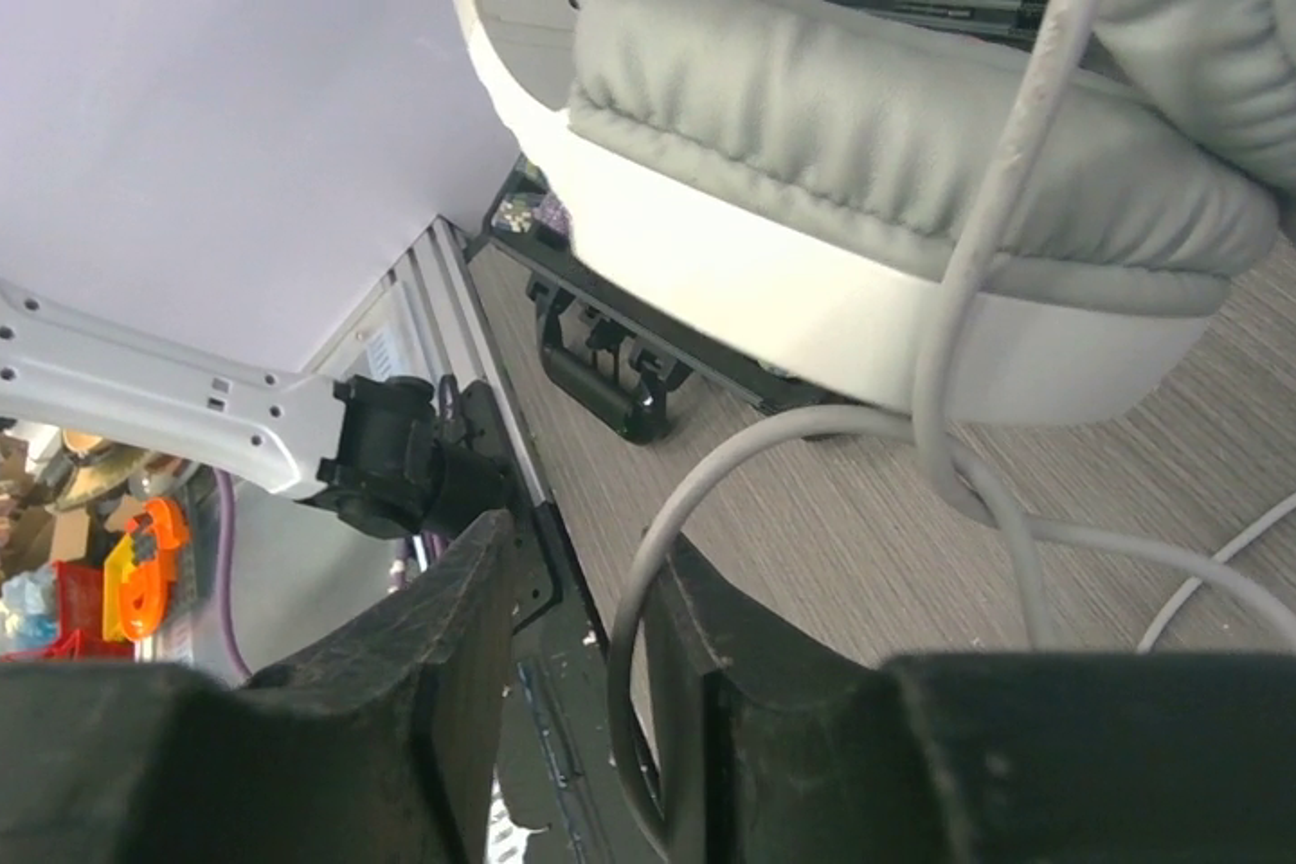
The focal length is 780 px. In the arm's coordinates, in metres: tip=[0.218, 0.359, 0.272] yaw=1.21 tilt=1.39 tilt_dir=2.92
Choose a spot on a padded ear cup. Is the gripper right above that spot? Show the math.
Padded ear cup: at (814, 108)
Where the gripper would land: (956, 699)
Offset right in the image ≈ 0.071 m, after correcting for the viewing angle (in raw pixels, the point is left of the landing spot)
Offset up in the image ≈ 0.027 m
Image right, in the arm's axes = (cos(yaw), sin(yaw)) = (cos(1.21), sin(1.21)) = (0.353, 0.936)
Image up, in the arm's axes = (-sin(yaw), cos(yaw)) = (-0.936, 0.353)
Move = offset right · image right + offset up · image up = 0.071 · (0.353, 0.936) + 0.027 · (-0.936, 0.353) = (0.000, 0.076) m
Target = tip + move = (0.218, 0.359) + (0.000, 0.076) = (0.218, 0.435) m
Length of the move = √(0.000² + 0.076²) = 0.076 m
Lined up (within 0.02 m)? 0.076 ≥ 0.02, so no
